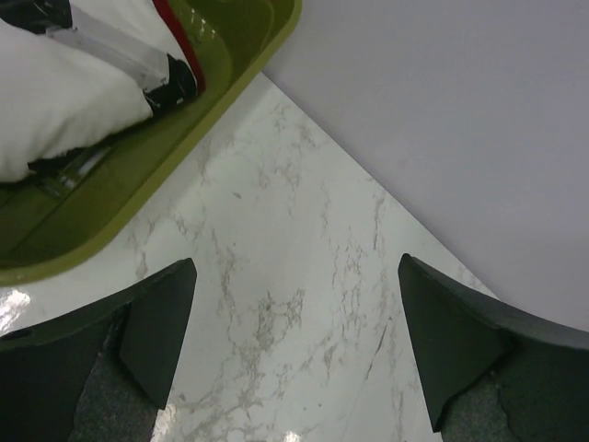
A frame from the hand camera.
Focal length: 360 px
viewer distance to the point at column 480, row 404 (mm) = 83
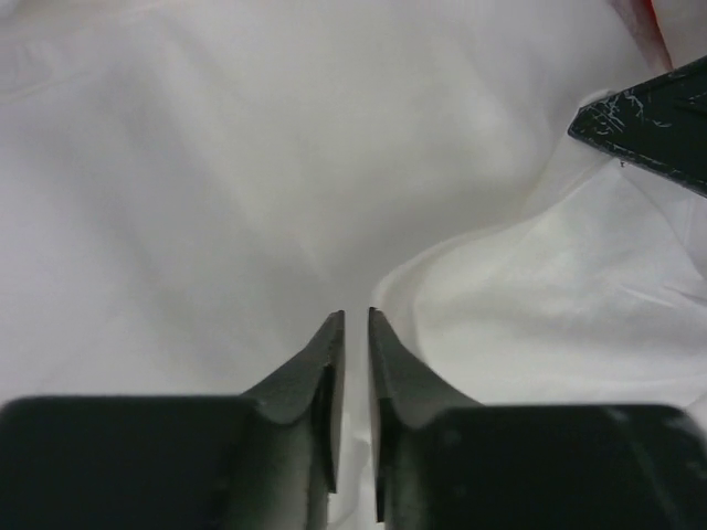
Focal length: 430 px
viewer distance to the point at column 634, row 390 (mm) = 235
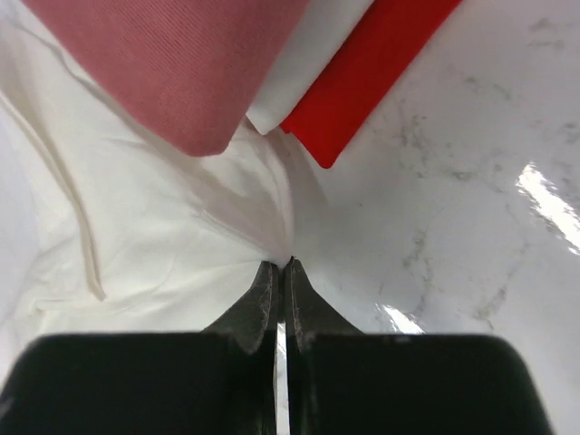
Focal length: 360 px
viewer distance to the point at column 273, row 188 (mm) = 161
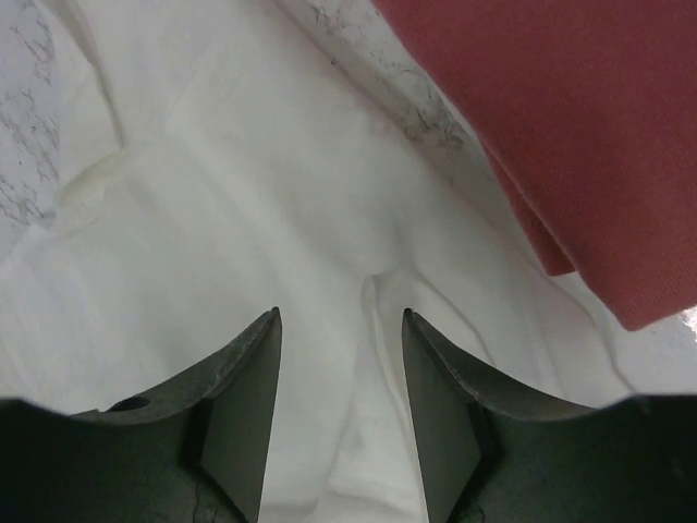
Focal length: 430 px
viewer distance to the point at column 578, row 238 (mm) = 91
